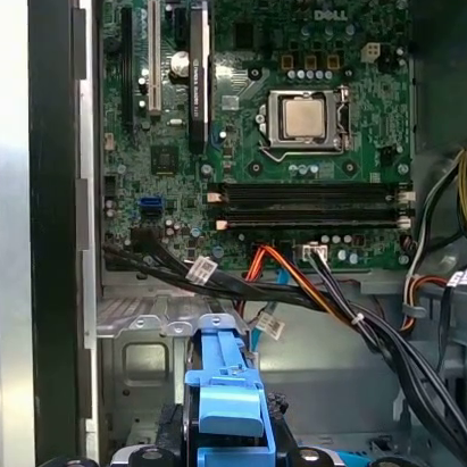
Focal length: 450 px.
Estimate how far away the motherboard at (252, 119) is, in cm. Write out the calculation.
Actual size: about 24.2 cm
Opposite edges: (103, 119), (409, 119)
Apparent size = 409 - 103 = 306 px
Depth = focal length * actual size / apparent size = 450 * 24.2 / 306 = 35.6 cm
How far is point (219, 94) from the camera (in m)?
0.351
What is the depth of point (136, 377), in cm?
36.6
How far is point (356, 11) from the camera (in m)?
0.353
